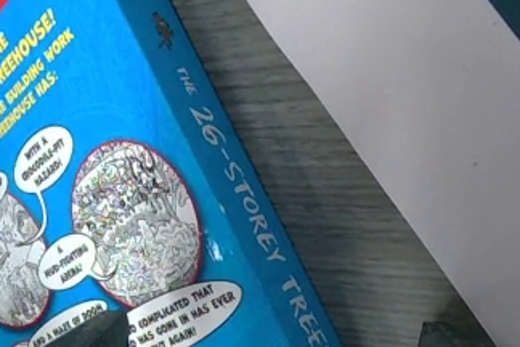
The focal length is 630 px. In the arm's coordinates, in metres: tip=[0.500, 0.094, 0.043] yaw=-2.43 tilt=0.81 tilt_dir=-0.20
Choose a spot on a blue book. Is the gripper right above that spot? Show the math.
Blue book: pixel (65, 174)
Where the gripper would land: (279, 321)
Offset right in the picture ~ -0.068 m
Offset up in the picture ~ 0.031 m
Picture right, in the arm's axes = (cos(yaw), sin(yaw)) = (cos(-2.43), sin(-2.43)) = (-0.757, -0.653)
Picture up, in the arm's axes = (-sin(yaw), cos(yaw)) = (0.653, -0.757)
Move = offset right * picture right + offset up * picture up = -0.068 * (-0.757, -0.653) + 0.031 * (0.653, -0.757) = (0.072, 0.021) m
New position = tip + move = (0.500, 0.094) + (0.072, 0.021) = (0.572, 0.115) m
Distance to move = sqrt(0.072**2 + 0.021**2) = 0.075 m
Lined up (within 0.02 m)? 0.075 >= 0.02, so no
